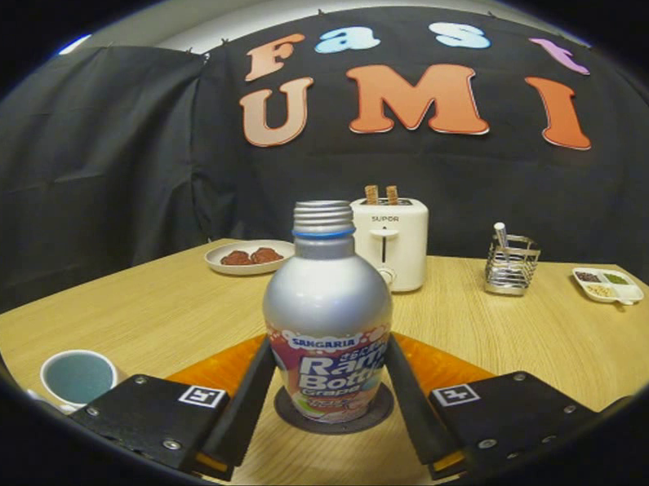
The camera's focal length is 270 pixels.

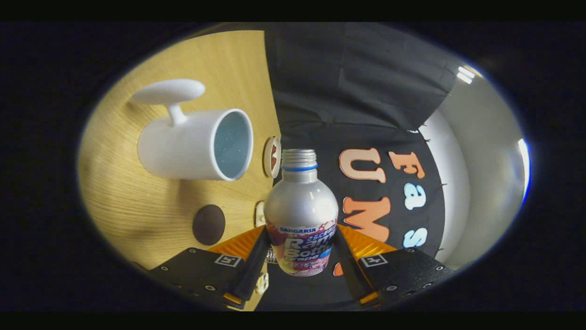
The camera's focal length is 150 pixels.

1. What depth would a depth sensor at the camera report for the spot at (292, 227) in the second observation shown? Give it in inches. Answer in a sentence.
Measured from the camera, the spot at (292, 227) in the second observation shown is 4.0 inches away.
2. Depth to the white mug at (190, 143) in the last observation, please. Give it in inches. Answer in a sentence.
In camera coordinates, the white mug at (190, 143) in the last observation has a depth of 2.6 inches.
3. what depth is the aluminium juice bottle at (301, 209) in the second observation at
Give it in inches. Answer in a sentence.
Judging by eye, the aluminium juice bottle at (301, 209) in the second observation is 4.0 inches from the camera.
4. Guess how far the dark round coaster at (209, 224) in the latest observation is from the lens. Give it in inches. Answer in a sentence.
Measured from the camera, the dark round coaster at (209, 224) in the latest observation is 8.4 inches away.
